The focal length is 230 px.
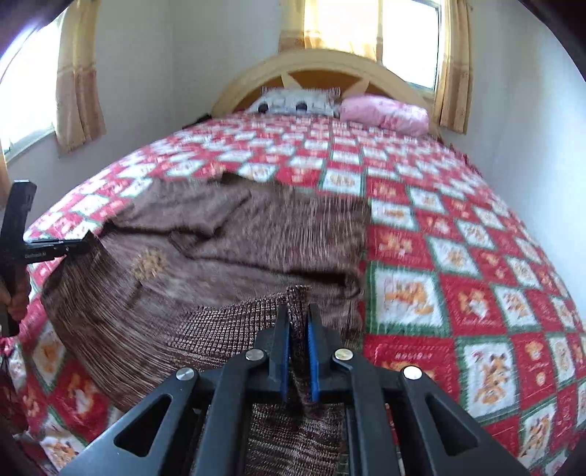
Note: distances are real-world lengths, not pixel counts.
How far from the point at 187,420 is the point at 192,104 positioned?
234.8 centimetres

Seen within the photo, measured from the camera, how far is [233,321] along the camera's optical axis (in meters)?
0.151

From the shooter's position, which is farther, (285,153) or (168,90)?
(168,90)

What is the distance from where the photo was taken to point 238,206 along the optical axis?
1.093ft

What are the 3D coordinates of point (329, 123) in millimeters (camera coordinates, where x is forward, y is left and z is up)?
(1020, -174, 663)

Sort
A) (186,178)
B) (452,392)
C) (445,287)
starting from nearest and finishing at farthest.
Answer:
(452,392), (445,287), (186,178)

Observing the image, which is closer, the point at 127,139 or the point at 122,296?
the point at 122,296

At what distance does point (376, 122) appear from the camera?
3.588 feet

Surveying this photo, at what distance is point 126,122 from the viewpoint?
116.4 centimetres

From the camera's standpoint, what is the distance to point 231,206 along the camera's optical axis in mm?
328

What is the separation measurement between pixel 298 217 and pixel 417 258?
6.59 inches

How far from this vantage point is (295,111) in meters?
1.251

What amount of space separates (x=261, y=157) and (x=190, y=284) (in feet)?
1.399

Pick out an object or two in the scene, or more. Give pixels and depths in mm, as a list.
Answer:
- arched wooden headboard (322, 62): 1220 mm
- garment (256, 234): 275 mm
- emblem (148, 264): 239 mm

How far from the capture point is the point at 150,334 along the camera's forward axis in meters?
0.153

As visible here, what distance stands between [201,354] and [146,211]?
0.306 m

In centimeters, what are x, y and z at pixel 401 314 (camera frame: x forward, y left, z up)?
(18.8, -9.9, -5.8)

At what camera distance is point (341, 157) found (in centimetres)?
57.2
